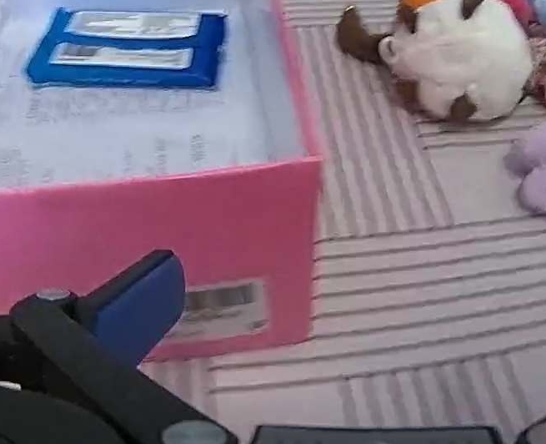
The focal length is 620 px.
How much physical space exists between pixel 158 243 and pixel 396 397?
11.9 centimetres

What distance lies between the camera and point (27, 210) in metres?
0.181

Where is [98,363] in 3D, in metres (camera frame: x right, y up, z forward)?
(-0.025, -0.020, 0.084)

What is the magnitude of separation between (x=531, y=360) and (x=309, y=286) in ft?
0.355

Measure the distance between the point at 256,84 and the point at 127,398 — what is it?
31.5cm

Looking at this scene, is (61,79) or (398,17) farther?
(61,79)

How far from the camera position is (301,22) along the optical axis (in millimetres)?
438

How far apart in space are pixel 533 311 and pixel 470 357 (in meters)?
0.041

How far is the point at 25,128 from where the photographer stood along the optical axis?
14.00 inches

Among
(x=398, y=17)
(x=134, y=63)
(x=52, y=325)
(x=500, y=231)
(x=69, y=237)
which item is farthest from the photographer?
(x=134, y=63)

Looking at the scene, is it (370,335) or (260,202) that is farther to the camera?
(370,335)

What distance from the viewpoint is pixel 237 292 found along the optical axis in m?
0.228

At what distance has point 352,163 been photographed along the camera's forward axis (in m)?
0.341

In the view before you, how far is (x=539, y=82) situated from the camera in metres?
0.364

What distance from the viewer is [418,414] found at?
9.59 inches

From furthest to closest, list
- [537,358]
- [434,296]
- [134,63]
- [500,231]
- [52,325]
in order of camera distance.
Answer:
[134,63], [500,231], [434,296], [537,358], [52,325]

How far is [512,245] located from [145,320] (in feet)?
0.755

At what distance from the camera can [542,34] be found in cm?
39.1

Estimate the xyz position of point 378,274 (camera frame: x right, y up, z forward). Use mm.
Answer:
(49, -25, 293)

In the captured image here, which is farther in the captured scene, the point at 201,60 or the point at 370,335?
the point at 201,60

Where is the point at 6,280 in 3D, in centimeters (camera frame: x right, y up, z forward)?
(-9.5, -2.4, 20.7)

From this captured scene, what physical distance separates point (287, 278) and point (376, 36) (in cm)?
22.8

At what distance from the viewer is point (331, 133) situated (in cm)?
35.9
